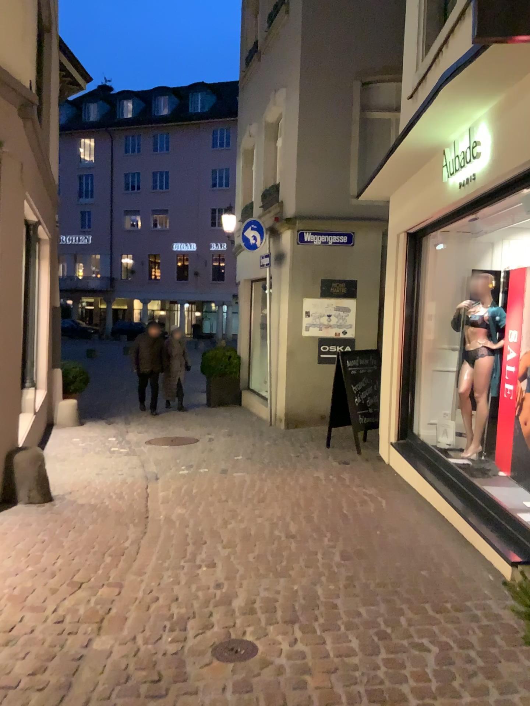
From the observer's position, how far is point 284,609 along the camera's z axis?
2.96m

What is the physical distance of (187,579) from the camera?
336cm

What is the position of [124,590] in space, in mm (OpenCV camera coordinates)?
(-758, 1330, 3193)

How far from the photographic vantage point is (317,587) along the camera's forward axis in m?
3.23

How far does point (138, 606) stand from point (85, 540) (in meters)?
1.09

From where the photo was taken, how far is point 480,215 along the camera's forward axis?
4.72 metres

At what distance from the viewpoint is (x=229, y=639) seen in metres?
2.67

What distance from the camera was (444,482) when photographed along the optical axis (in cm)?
499

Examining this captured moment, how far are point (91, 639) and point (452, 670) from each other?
5.16ft

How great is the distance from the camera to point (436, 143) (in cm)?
436

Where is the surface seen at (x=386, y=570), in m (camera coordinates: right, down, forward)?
(0.72, 1.33, 3.46)

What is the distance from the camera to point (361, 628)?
2.75 m

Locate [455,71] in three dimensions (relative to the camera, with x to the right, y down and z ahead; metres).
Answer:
(1.01, -1.44, 3.11)

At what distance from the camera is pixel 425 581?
10.8 ft
